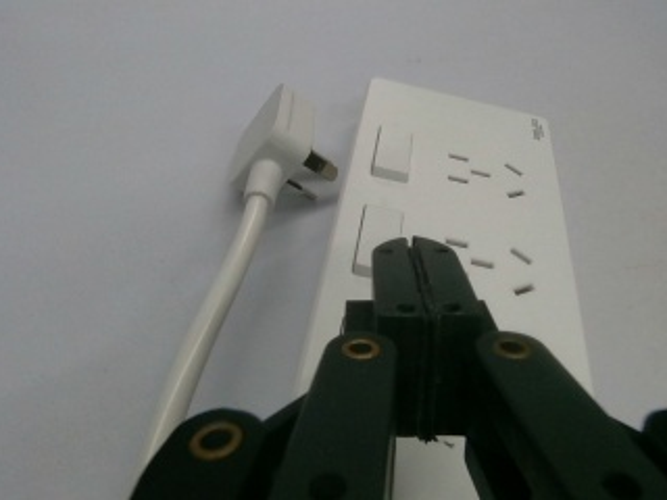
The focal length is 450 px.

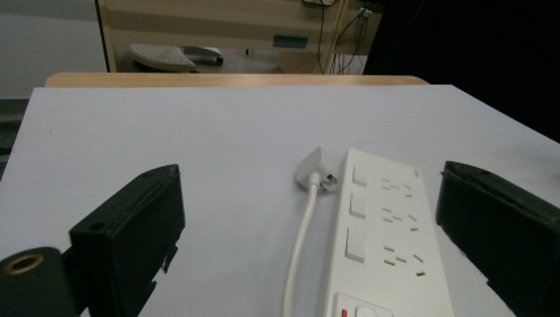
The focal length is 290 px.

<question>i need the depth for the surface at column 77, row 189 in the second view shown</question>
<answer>0.238 metres</answer>
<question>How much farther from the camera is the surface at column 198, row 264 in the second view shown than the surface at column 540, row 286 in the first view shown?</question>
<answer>0.060 metres</answer>
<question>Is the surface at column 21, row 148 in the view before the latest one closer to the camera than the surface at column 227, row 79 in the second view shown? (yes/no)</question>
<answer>Yes</answer>
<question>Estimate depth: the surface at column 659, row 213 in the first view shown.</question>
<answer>0.211 metres</answer>
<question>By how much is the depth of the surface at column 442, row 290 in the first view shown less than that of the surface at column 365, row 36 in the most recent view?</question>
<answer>1.666 metres</answer>
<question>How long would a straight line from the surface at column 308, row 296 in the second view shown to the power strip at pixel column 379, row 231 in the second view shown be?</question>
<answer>0.078 metres</answer>
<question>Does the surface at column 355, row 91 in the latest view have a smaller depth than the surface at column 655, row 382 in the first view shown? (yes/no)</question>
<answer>No</answer>
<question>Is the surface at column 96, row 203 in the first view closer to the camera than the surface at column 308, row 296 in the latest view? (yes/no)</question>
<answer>Yes</answer>
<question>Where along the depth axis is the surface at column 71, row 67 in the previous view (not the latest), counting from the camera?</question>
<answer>0.219 metres</answer>
